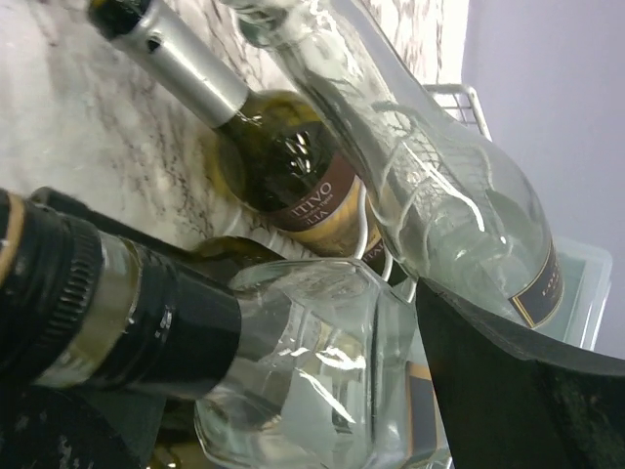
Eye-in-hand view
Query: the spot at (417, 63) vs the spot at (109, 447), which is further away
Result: spot at (417, 63)
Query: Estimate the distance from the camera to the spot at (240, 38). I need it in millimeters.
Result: 250
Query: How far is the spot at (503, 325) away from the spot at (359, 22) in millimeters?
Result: 92
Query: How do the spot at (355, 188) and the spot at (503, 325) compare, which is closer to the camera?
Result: spot at (503, 325)
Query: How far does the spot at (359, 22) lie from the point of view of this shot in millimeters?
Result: 110
